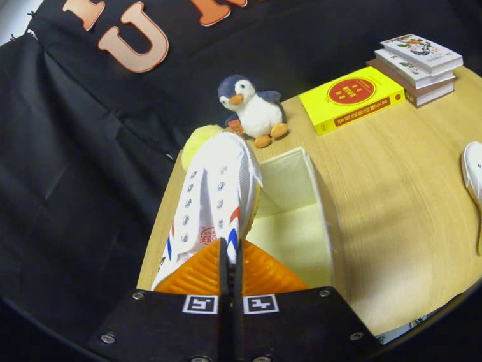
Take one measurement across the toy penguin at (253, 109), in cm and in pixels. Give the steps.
Actual size ≈ 15.2 cm
Endpoints: (229, 117), (279, 101)
Size in the image = sqrt((279 - 229)^2 + (117 - 101)^2) = 52 px
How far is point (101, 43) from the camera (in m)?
0.669
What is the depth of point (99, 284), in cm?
56.7
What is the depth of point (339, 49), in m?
0.570
